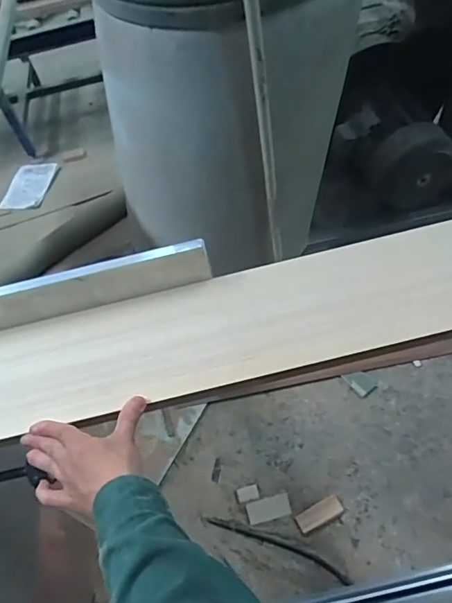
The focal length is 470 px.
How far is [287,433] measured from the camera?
1.370 metres

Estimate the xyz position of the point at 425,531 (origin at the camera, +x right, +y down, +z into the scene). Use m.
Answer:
(0.508, 0.586, 1.197)

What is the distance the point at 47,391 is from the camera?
58.7 centimetres

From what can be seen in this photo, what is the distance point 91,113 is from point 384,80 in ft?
5.345

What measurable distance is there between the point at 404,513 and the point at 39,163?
199.5 cm

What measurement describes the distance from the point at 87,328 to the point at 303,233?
44.21 inches

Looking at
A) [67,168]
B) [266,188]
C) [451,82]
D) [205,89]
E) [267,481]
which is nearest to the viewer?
[205,89]

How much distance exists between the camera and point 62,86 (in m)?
2.397

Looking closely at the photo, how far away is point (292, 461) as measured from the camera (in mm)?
1306

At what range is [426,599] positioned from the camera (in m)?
0.519

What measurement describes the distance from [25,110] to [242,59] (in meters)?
1.854

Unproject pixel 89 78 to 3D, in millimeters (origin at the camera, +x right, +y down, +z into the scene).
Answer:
(-662, -1077, 2269)

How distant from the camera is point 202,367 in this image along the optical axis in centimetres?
57.7

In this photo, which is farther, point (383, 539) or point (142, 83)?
point (383, 539)

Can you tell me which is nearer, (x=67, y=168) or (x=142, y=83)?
(x=142, y=83)

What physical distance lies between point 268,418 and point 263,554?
1.173 ft

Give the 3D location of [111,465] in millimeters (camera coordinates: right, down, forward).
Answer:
(-116, 167, 479)

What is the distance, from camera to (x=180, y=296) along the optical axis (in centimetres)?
63.9

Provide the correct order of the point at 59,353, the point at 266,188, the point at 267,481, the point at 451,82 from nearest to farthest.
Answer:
1. the point at 59,353
2. the point at 266,188
3. the point at 267,481
4. the point at 451,82

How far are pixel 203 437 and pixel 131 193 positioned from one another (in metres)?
0.725

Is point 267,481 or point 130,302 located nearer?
point 130,302

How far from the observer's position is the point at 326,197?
1553 millimetres

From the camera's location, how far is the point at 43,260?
179.1 cm
